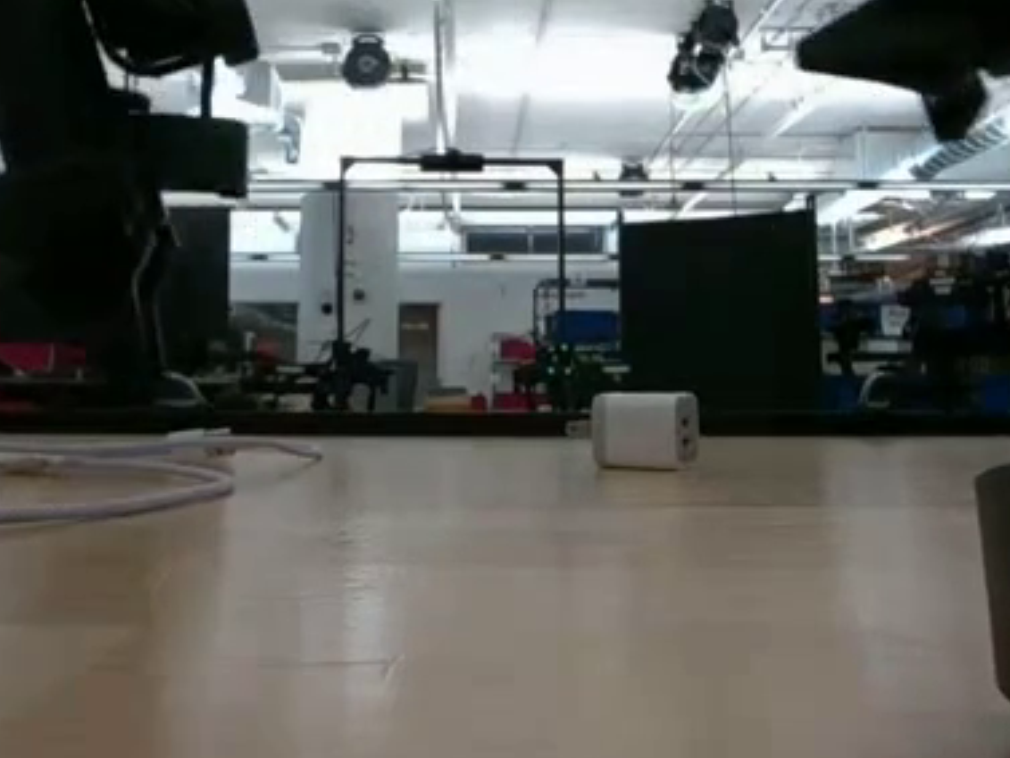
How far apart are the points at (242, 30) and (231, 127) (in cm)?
5.2
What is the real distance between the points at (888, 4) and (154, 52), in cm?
34.7
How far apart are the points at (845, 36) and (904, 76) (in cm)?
3.7
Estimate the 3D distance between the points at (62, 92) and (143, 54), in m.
0.044
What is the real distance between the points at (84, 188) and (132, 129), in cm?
8.1
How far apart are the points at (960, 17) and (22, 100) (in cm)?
41.8
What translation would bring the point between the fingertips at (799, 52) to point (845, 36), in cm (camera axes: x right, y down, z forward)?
1.6, -0.4, -1.4
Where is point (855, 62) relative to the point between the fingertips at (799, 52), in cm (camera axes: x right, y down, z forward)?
2.4, 0.7, -0.8
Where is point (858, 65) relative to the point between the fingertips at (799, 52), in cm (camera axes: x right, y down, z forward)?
2.5, 0.9, -0.8
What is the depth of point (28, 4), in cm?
39.5
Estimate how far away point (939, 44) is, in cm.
39.0
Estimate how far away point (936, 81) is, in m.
0.418
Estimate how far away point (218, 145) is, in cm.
41.4
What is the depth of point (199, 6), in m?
0.411
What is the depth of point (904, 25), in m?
0.400
